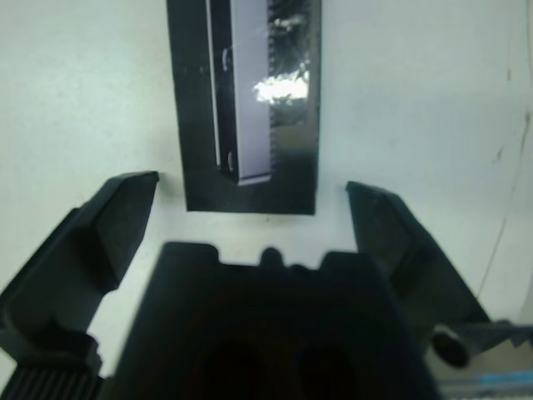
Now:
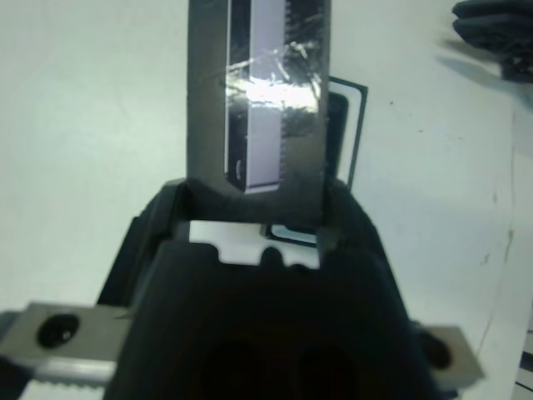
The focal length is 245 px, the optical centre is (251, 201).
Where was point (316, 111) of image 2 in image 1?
moved
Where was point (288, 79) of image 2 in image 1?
moved
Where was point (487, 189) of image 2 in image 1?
[499, 64]
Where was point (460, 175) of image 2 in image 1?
[466, 51]
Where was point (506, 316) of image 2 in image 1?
[522, 214]
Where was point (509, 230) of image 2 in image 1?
[526, 113]
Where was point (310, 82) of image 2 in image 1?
moved
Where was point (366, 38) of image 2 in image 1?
out of view
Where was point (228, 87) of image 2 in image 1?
moved
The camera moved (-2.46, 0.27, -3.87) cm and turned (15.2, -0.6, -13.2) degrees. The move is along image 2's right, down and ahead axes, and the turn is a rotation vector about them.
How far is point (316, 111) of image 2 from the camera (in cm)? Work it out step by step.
Same point in image 1: it moved, so can't triangulate
Estimated depth ≈ 9.1 cm
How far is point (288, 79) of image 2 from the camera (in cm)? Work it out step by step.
Same point in image 1: it moved, so can't triangulate
Estimated depth ≈ 9.1 cm
